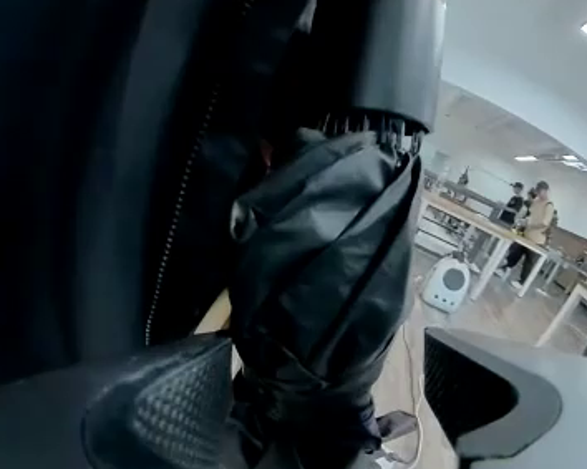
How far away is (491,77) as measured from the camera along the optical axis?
2.13 meters

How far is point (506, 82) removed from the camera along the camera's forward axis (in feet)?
6.79

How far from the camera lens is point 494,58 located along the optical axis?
2027 mm

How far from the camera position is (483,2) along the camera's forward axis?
1.78m

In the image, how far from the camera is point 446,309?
1.74 m

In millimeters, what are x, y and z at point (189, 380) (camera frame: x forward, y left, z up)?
(65, 30, -41)

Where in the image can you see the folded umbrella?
[322,277]

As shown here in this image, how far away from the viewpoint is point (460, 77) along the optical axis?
232.0 centimetres

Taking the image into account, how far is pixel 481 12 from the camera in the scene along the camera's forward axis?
185.3 centimetres

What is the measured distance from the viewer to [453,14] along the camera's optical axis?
203.1cm
